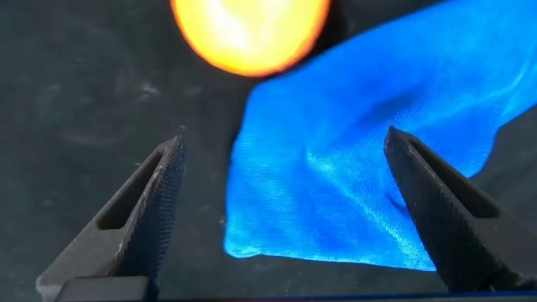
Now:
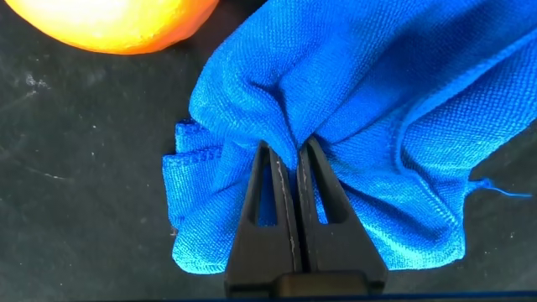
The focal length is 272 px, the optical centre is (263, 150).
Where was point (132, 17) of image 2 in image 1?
[266, 55]
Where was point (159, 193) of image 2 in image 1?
[217, 185]
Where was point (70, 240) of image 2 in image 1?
hidden
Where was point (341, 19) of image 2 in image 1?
[375, 71]
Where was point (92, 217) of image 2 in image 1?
hidden
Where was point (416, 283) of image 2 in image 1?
[409, 287]
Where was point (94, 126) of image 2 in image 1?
[181, 126]
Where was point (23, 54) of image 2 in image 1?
[148, 69]
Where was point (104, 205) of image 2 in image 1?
hidden
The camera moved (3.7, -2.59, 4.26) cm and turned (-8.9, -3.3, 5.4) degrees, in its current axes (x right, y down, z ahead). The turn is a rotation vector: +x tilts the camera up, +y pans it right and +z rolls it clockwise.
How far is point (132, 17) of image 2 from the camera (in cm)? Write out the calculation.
Same point in image 1: (266, 55)
Lens distortion: small
Corrected for the turn = (266, 55) rotated by (8.9, 3.3, -5.4) degrees = (271, 4)
Shift in x = 271 - 132 = 139 px
Pixels from centre = 271 - 263 = 8 px
Depth = (focal length * move right - pixels from centre * move ahead) / shift = (272 * 3.7 - 8 * 4.26) / 139 = (1006.4 - 34.08) / 139 = 972.32 / 139 = 7.0 cm
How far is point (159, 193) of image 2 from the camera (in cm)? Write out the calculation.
Same point in image 1: (217, 185)
Lens distortion: small
Corrected for the turn = (217, 185) rotated by (8.9, 3.3, -5.4) degrees = (235, 146)
Shift in x = 235 - 159 = 76 px
Pixels from centre = 235 - 263 = -28 px
Depth = (focal length * move right - pixels from centre * move ahead) / shift = (272 * 3.7 - (-28) * 4.26) / 76 = (1006.4 - (-119.28)) / 76 = 1125.68 / 76 = 14.8 cm
